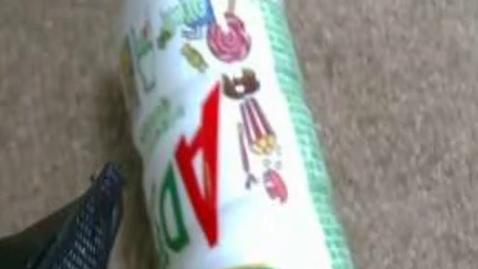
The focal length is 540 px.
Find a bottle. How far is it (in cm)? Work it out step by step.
Pixel: (247, 228)
Edge pixels: (160, 266), (342, 231)
Size in pixels = √((342 - 160)² + (266 - 231)²) = 185 px
Real size ≈ 5.2 cm
Distance from the camera = focal length × real size / size in pixels = 540 × 5.2 / 185 = 15.2 cm
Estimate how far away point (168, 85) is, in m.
0.153
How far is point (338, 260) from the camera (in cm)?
15.3
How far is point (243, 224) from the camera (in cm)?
14.3
